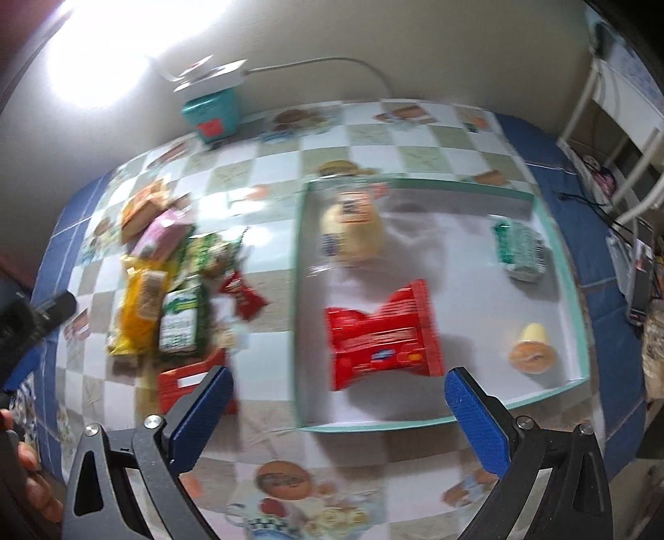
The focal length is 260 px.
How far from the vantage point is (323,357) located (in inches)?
8.34

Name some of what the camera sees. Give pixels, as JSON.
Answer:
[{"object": "tray", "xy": [571, 291]}]

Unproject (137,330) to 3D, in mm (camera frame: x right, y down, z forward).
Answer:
(-189, 36, 187)

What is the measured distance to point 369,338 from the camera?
0.17m

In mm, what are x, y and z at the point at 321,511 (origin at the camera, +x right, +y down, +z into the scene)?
(-13, 187, 160)

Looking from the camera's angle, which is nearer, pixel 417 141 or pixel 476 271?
pixel 476 271

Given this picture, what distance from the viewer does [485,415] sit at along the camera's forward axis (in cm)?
7.0

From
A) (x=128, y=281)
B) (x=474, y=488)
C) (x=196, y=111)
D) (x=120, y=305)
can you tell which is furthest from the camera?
(x=196, y=111)

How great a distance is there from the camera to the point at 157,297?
0.20m

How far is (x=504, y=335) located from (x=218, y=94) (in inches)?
19.14

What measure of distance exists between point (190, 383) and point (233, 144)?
13.84 inches

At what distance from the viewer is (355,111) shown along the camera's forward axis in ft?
1.11

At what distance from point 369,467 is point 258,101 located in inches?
21.34

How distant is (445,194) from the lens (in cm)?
25.4

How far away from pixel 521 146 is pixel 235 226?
48.5 centimetres

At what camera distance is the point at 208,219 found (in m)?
0.28

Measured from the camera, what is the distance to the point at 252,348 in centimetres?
22.0
